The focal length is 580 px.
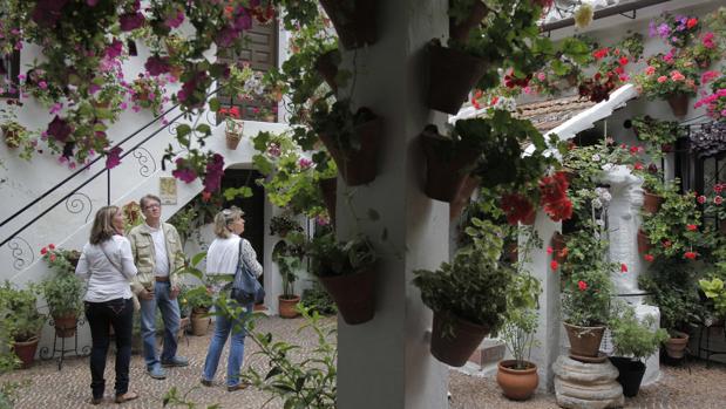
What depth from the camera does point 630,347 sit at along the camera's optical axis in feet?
17.8

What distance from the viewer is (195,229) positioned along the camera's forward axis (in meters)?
8.81

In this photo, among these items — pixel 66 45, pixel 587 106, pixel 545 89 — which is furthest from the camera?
pixel 587 106

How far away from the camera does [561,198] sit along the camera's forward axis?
1568 millimetres

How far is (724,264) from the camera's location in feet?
20.5

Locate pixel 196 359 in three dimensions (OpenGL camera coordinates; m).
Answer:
(-1.90, -1.77, -6.65)

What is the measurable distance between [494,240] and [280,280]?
8.09 meters

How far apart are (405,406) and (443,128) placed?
0.68 metres

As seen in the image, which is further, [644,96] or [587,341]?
[644,96]

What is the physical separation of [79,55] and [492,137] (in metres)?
1.03

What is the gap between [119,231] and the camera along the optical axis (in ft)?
16.6

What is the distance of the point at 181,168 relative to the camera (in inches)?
55.4

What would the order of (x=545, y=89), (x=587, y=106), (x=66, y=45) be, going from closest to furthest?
(x=66, y=45), (x=545, y=89), (x=587, y=106)

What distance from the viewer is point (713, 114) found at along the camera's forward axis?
6.54 meters

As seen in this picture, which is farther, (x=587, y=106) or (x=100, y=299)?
(x=587, y=106)

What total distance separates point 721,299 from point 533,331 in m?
1.96

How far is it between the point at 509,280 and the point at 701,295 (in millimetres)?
6345

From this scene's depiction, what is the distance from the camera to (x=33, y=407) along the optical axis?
16.5 feet

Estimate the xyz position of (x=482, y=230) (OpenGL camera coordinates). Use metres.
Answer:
(0.35, -0.08, -1.72)

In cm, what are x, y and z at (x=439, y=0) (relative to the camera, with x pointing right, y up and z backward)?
(19, 51, -145)

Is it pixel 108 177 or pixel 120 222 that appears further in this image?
pixel 108 177

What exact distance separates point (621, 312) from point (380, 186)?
16.6 feet

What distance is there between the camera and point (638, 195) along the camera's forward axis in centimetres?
622
